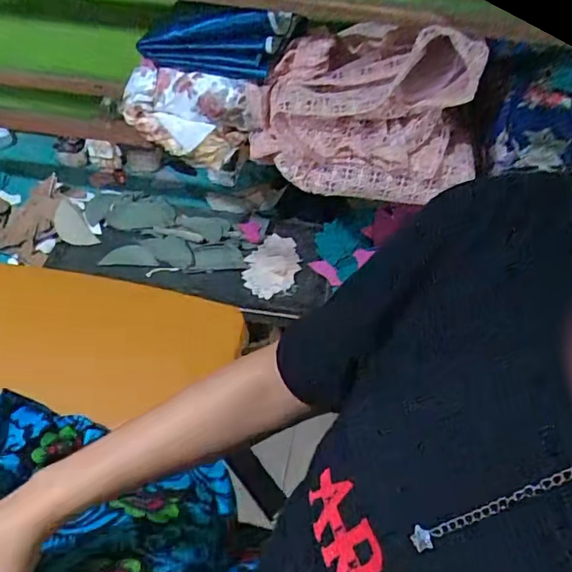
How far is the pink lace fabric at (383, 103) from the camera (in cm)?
74.8
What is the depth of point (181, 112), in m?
0.79
